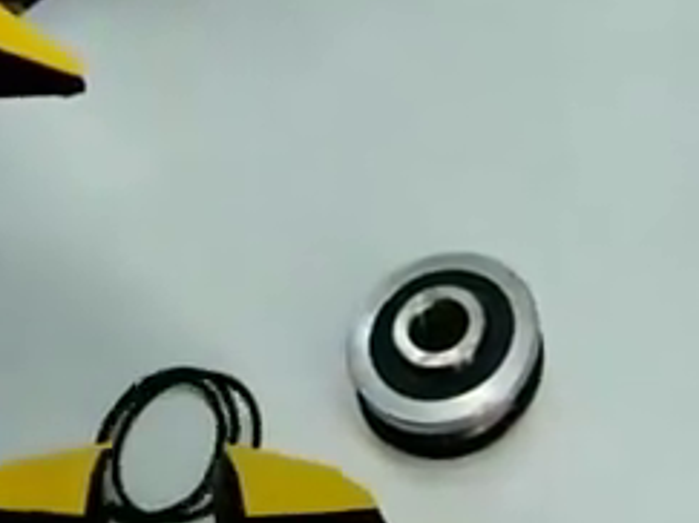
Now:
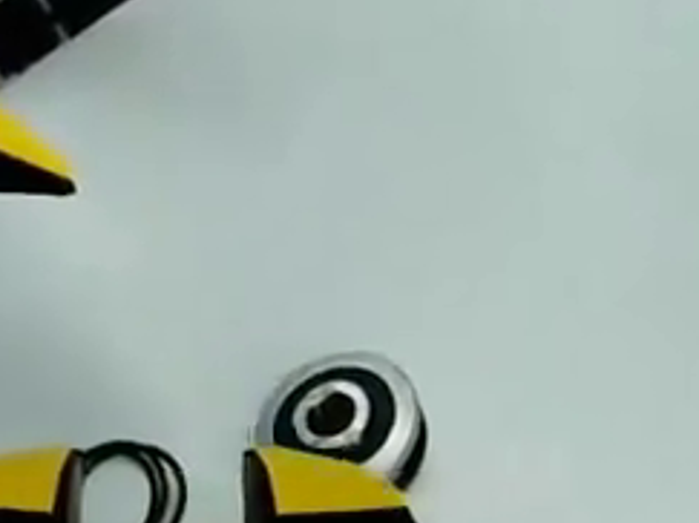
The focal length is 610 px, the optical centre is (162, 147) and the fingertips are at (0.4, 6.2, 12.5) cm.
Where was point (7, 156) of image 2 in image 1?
[6, 54]
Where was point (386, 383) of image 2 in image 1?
[501, 289]
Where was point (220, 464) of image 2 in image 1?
[304, 387]
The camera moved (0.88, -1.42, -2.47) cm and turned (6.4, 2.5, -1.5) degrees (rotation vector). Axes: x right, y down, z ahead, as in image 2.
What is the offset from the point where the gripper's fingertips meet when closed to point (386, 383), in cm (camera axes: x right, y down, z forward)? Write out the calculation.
Same point in image 1: (501, 289)
Lens distortion: too large to triangulate
Depth by eye ≈ 13.4 cm
Right of the camera ≈ 5.5 cm
Down from the camera ≈ 5.8 cm
Offset = (right, down, depth) - fingertips = (5.5, 5.8, 13.4) - (0.4, 6.2, 12.5) = (5.1, -0.4, 0.9) cm
Between the fingers? no
